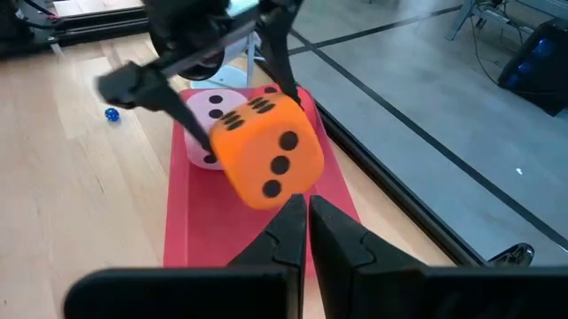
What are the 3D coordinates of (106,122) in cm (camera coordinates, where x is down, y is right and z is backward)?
(-5.3, -25.7, -41.9)

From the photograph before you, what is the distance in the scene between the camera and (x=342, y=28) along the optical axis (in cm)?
260.4

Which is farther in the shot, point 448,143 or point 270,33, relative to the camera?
point 448,143

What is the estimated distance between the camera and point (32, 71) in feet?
1.542

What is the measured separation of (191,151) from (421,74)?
2341 millimetres

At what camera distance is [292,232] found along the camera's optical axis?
74 millimetres

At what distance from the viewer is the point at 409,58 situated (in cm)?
239.3

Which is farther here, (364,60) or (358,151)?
(364,60)

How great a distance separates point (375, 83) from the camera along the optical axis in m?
2.104

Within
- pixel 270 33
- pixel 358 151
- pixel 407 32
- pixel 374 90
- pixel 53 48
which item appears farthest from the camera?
pixel 407 32

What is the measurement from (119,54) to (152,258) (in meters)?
0.406

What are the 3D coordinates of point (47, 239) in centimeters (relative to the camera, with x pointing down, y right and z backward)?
(8.6, -25.0, -30.4)

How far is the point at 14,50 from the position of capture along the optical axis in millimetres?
476

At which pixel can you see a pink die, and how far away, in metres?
(207, 112), 0.342 metres

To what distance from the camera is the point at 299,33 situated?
2445mm

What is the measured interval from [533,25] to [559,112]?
72.7cm

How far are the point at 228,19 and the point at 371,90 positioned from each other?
1.957m

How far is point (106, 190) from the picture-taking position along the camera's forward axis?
13.74 inches
